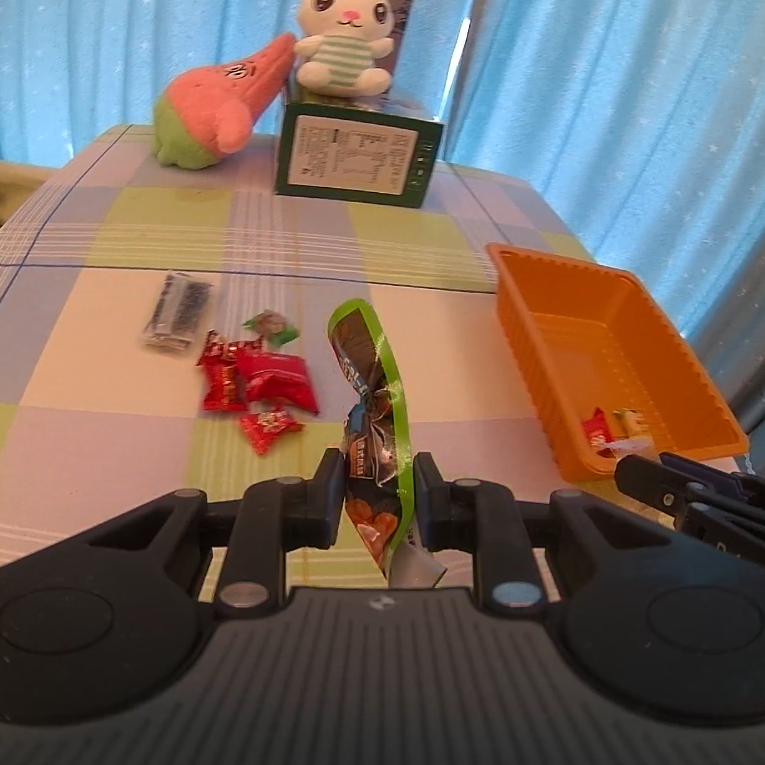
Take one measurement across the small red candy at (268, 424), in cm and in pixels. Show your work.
Physical size ~ 3.3 cm
Opposite edges: (247, 438), (288, 412)
Apparent size = sqrt((288 - 247)**2 + (438 - 412)**2) = 49 px
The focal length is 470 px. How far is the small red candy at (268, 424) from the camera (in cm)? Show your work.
Distance from the camera = focal length * physical size / apparent size = 470 * 3.3 / 49 = 31.7 cm
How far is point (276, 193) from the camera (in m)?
0.56
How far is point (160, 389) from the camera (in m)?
0.32
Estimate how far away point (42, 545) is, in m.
0.21
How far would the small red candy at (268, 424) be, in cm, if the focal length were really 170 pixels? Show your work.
Distance from the camera = focal length * physical size / apparent size = 170 * 3.3 / 49 = 11.4 cm
